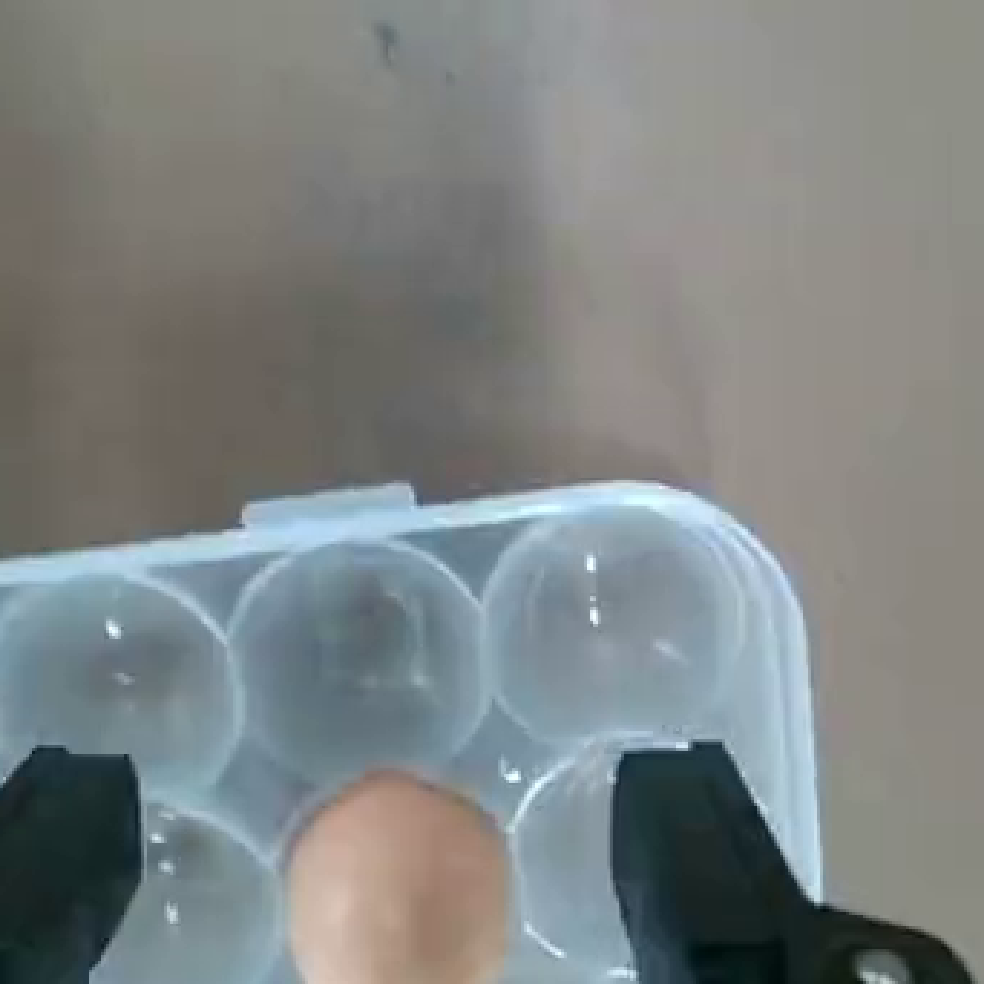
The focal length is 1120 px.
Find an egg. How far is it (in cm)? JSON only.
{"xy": [395, 899], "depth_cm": 19.7}
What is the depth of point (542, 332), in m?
0.225
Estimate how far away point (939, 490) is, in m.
0.232
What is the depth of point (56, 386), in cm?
22.5
